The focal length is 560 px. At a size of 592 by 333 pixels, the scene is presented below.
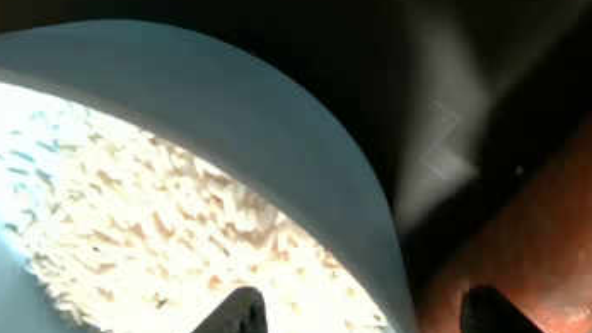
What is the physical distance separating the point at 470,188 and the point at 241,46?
5.5 centimetres

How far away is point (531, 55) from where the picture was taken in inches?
3.71

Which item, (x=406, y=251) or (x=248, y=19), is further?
(x=406, y=251)

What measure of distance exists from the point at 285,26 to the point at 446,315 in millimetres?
62

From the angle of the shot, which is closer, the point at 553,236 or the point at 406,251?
the point at 553,236

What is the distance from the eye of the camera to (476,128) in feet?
0.345

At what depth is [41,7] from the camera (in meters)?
0.113

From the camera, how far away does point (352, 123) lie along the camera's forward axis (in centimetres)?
11.1

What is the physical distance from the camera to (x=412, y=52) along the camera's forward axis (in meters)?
0.100

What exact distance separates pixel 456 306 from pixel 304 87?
2.00 inches

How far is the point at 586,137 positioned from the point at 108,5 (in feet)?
0.299

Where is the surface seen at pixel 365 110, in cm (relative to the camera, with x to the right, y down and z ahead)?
(1.4, -1.1, 10.9)

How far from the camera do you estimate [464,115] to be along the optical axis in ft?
0.342

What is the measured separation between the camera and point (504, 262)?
0.097 meters

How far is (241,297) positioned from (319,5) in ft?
0.170

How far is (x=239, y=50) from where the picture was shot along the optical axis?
0.352 feet

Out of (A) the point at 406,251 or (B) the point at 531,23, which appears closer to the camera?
(B) the point at 531,23

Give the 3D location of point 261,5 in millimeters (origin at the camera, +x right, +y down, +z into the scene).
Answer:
(-6, -30, 102)

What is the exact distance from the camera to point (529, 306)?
9.5 cm

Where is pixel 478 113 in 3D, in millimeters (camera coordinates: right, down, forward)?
(35, -10, 103)
